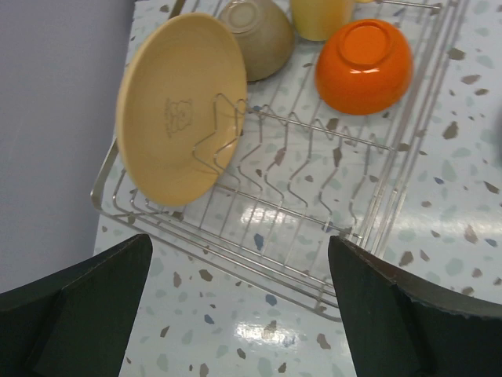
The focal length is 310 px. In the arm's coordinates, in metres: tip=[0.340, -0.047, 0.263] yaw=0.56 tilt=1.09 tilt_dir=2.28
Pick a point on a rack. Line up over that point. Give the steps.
Rack: pixel (314, 173)
Going straight down, the gripper lands at: (298, 254)
Gap right in the image ≈ 0.024 m
Gap up in the image ≈ 0.103 m
Image right, in the arm's axes = (cos(yaw), sin(yaw)) = (cos(0.56), sin(0.56)) = (0.847, 0.531)
Image up, in the arm's axes = (-sin(yaw), cos(yaw)) = (-0.531, 0.847)
Move = gap right · image right + gap up · image up = 0.024 · (0.847, 0.531) + 0.103 · (-0.531, 0.847) = (-0.034, 0.100) m
Target = tip + move = (0.340, -0.047) + (-0.034, 0.100) = (0.306, 0.053) m
Length of the move = √((-0.034)² + 0.100²) = 0.106 m
Lined up before moving (within 0.02 m)? 0.106 ≥ 0.02, so no
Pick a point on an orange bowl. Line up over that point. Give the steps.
Orange bowl: pixel (365, 63)
Going straight down, the gripper lands at: (298, 254)
Gap right in the image ≈ 0.087 m
Gap up in the image ≈ 0.196 m
Image right, in the arm's axes = (cos(yaw), sin(yaw)) = (cos(0.56), sin(0.56)) = (0.847, 0.531)
Image up, in the arm's axes = (-sin(yaw), cos(yaw)) = (-0.531, 0.847)
Move = gap right · image right + gap up · image up = 0.087 · (0.847, 0.531) + 0.196 · (-0.531, 0.847) = (-0.030, 0.212) m
Target = tip + move = (0.340, -0.047) + (-0.030, 0.212) = (0.310, 0.165) m
Length of the move = √((-0.030)² + 0.212²) = 0.214 m
Lined up before moving (within 0.02 m)? 0.214 ≥ 0.02, so no
